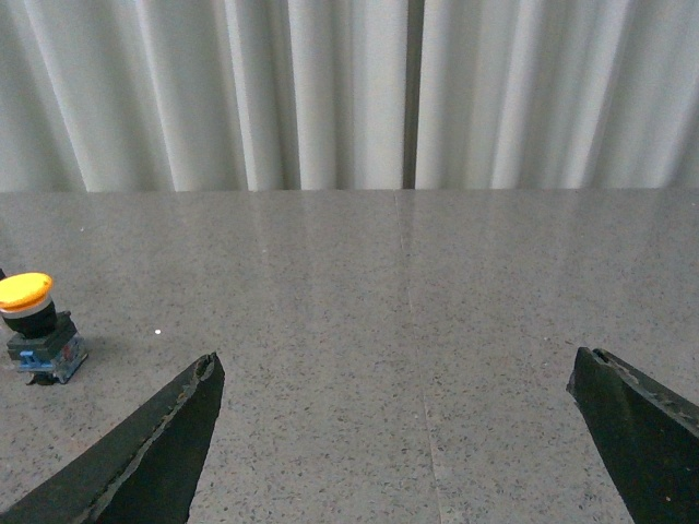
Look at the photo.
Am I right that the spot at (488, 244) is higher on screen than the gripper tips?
Yes.
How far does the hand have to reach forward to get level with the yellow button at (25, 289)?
16.5 cm along the approach axis.
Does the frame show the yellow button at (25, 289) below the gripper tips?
No.
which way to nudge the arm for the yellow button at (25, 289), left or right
Should be left.
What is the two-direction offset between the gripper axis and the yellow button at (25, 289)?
Shift 22.5 cm left and 8.8 cm down.
